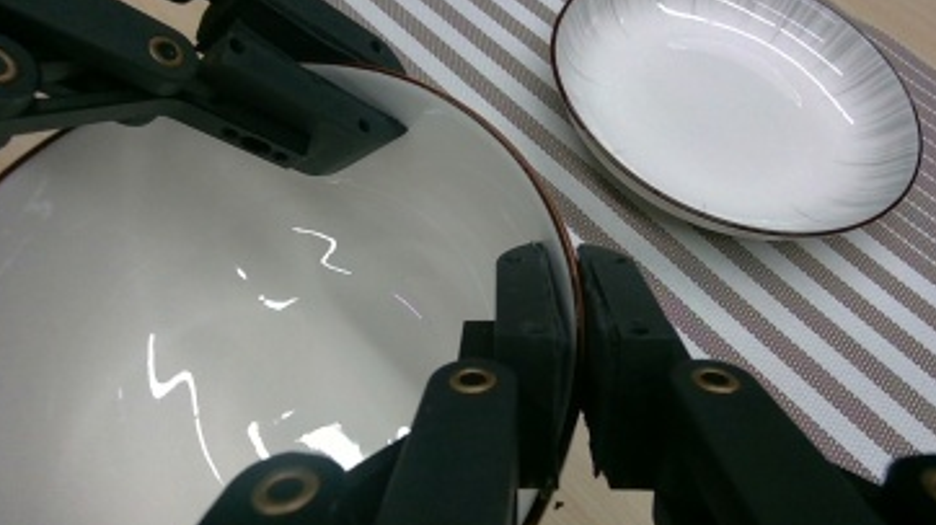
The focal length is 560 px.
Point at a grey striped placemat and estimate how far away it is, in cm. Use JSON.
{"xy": [888, 321], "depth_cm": 24.9}
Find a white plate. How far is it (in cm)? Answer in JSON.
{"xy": [743, 109], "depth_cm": 29.3}
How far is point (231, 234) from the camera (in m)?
0.130
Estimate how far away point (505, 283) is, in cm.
8.4
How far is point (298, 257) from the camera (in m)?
0.141
